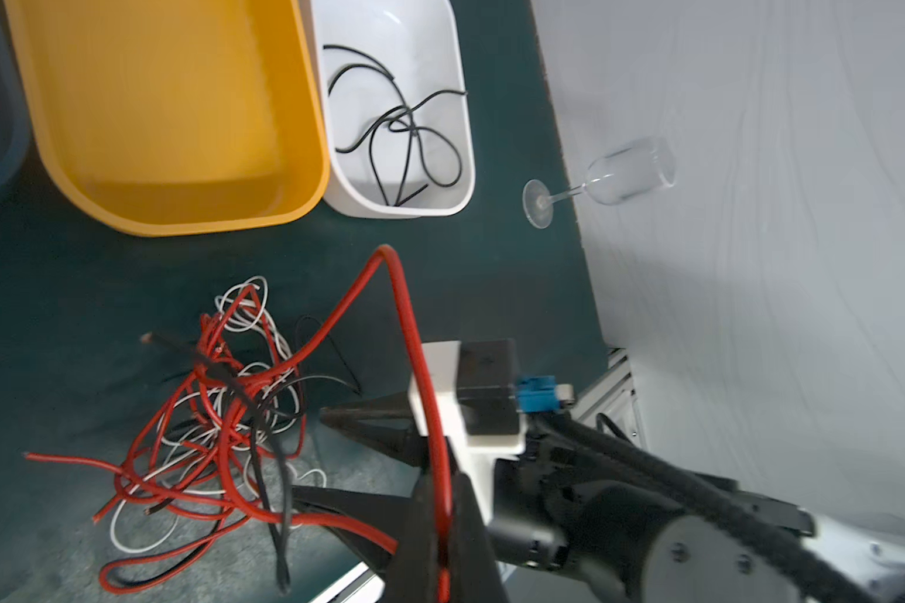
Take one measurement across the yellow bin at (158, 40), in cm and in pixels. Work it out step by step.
Physical span ≈ 17.0 cm
Edge pixels: (29, 105), (305, 46)
Span in pixels = sqrt((305 - 29)^2 + (105 - 46)^2) = 282 px
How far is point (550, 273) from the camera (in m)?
0.581
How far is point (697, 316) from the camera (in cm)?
59.3
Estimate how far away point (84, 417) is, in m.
0.247
